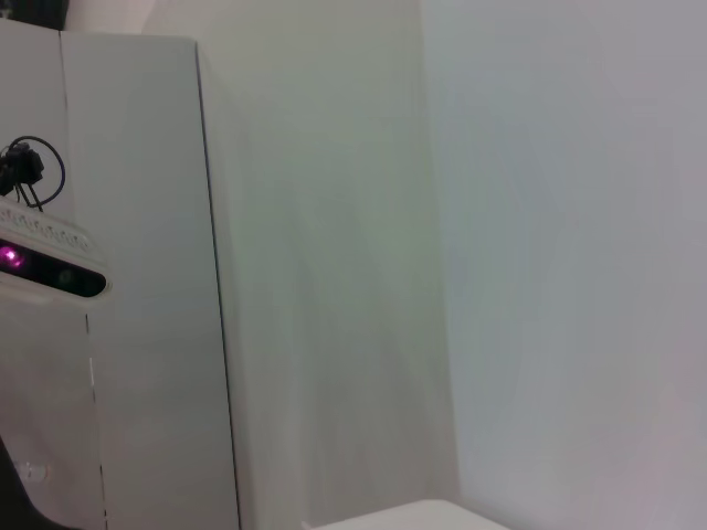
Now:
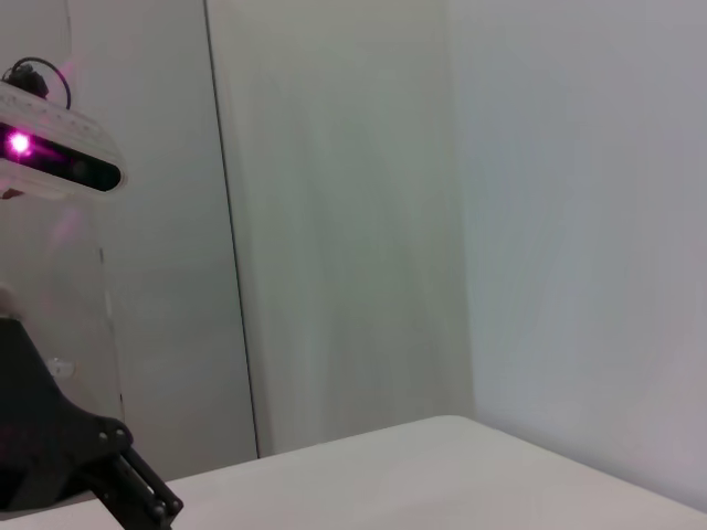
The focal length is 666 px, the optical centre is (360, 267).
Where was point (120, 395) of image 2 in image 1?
[101, 473]
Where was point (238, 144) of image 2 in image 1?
[228, 218]
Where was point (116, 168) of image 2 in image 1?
[102, 276]
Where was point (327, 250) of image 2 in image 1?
[314, 324]
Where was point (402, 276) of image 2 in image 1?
[388, 353]
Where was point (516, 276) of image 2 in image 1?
[498, 360]
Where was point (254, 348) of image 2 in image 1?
[240, 423]
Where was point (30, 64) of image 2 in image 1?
[27, 142]
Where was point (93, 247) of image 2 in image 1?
[80, 321]
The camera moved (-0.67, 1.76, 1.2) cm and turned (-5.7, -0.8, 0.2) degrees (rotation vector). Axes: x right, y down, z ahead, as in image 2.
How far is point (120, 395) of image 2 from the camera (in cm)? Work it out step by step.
Same point in image 1: (101, 473)
Lens distortion: small
Corrected for the turn = (101, 473) rotated by (5.7, 0.8, -0.2) degrees = (119, 402)
Disparity in y = 402 − 395 = 7 px, too small to triangulate
Depth by eye ≈ 163.2 cm
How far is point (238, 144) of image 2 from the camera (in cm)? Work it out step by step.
Same point in image 1: (228, 218)
Lens distortion: small
Corrected for the turn = (228, 218) rotated by (5.7, 0.8, -0.2) degrees = (236, 151)
Disparity in y = 151 − 144 = 7 px, too small to triangulate
Depth by eye ≈ 161.7 cm
